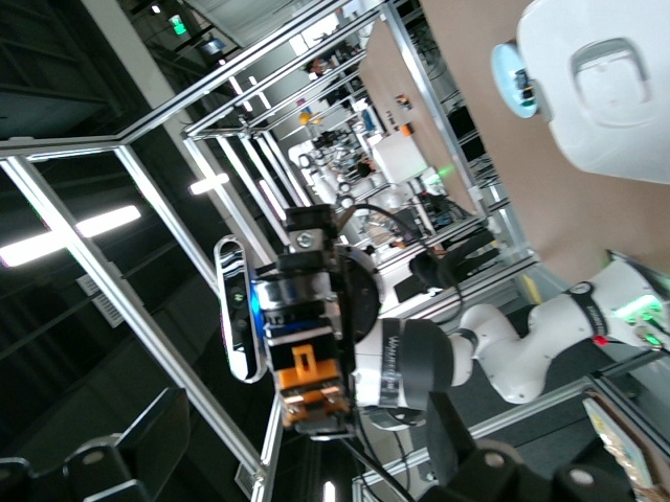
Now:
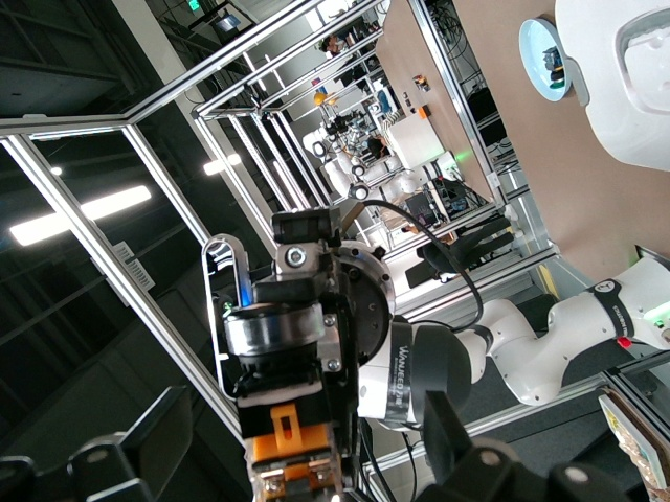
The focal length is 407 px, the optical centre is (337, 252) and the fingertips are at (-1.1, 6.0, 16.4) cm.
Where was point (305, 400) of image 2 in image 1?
[319, 340]
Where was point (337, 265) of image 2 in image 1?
[337, 251]
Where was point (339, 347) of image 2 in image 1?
[340, 320]
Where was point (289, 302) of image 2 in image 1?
[303, 269]
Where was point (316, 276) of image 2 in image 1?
[323, 252]
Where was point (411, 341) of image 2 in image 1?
[400, 331]
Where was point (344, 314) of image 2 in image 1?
[343, 295]
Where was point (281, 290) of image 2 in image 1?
[296, 260]
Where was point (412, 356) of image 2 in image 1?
[402, 345]
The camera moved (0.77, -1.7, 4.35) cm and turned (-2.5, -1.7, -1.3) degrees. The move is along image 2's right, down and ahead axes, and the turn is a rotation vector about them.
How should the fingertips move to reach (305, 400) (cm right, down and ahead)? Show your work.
In image 1: (319, 340)
Lens distortion: small
With the camera's turn undone = (319, 340) rotated by (2.5, 1.7, 1.3) degrees = (329, 321)
Shift in y = 321 - 400 = -79 px
Pixels from centre = 321 - 252 = 69 px
Depth = (focal length * move down - pixels from centre * move ahead) / shift = (407 * (-1.7) - 69 * 4.35) / (-79) = (-691.9 - 300.15) / (-79) = -992.05 / (-79) = 12.6 cm
Right of the camera = (x - centre x) * depth / focal length = (305 - 337) * 12.6 / 407 = -1.0 cm
Down from the camera = (y - centre y) * depth / focal length = (400 - 252) * 12.6 / 407 = 4.6 cm
Offset = (right, down, depth) - fingertips = (-1.0, 4.6, 12.6) - (-1.1, 6.0, 16.4) = (0.1, -1.4, -3.8) cm
Between the fingers? maybe
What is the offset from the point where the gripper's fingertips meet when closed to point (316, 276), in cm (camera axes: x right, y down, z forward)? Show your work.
In image 1: (323, 252)
Lens distortion: small
With the camera's turn undone = (323, 252) rotated by (2.5, 1.7, 1.3) degrees = (335, 234)
Shift in y = 234 - 276 = -42 px
Pixels from centre = 234 - 252 = -18 px
Depth = (focal length * move down - pixels from centre * move ahead) / shift = (407 * (-1.7) - (-18) * 4.35) / (-42) = (-691.9 - (-78.3)) / (-42) = -613.6 / (-42) = 14.6 cm
Right of the camera = (x - centre x) * depth / focal length = (316 - 337) * 14.6 / 407 = -0.8 cm
Down from the camera = (y - centre y) * depth / focal length = (276 - 252) * 14.6 / 407 = 0.9 cm
Offset = (right, down, depth) - fingertips = (-0.8, 0.9, 14.6) - (-1.1, 6.0, 16.4) = (0.3, -5.1, -1.8) cm
Between the fingers? no
